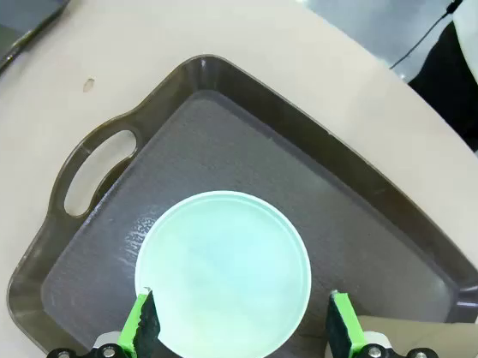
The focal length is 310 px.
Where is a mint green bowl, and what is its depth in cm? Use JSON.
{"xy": [223, 261], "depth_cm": 20.3}
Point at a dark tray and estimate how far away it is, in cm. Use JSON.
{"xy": [212, 130], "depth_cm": 26.1}
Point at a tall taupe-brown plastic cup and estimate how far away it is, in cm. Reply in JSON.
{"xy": [472, 350], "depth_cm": 9.9}
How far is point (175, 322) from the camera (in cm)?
18.5
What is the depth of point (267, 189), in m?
0.26
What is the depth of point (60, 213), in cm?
21.9
